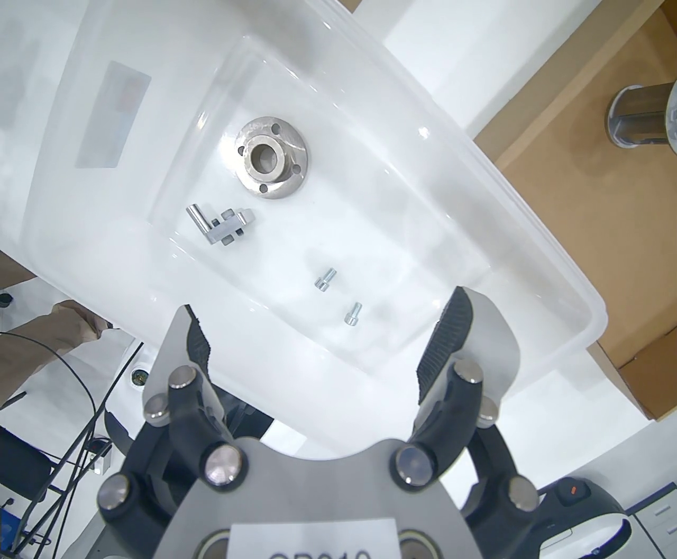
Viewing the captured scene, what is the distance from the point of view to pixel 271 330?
27.1 cm

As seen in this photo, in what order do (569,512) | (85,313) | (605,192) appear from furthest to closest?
(569,512)
(85,313)
(605,192)

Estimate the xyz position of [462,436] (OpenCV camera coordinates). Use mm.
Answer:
(34, 42, 65)

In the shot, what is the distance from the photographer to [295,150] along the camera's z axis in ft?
0.631

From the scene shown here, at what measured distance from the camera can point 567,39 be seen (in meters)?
0.155

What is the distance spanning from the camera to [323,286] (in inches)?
9.64

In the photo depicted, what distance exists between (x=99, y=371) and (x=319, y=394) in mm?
1485

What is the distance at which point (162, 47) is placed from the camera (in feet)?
0.443

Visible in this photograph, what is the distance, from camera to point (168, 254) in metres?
0.236

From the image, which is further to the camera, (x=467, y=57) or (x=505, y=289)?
(x=505, y=289)

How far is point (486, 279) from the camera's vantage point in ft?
0.777

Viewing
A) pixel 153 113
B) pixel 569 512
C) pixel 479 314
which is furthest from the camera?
pixel 569 512

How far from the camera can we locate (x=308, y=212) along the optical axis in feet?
0.721

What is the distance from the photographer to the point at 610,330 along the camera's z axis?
0.806 feet

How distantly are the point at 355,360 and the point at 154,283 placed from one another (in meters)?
0.215

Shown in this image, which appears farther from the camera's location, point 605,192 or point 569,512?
point 569,512

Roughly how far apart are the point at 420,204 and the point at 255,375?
245 mm

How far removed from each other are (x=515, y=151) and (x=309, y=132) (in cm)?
14.0

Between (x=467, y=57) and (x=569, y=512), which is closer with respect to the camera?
(x=467, y=57)

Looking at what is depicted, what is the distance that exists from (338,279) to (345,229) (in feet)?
0.163

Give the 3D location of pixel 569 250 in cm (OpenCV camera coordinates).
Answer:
(21.1, -2.3, 21.5)

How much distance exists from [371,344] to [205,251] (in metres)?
0.191

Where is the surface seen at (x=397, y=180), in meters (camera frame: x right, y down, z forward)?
(0.052, -0.078, 0.205)
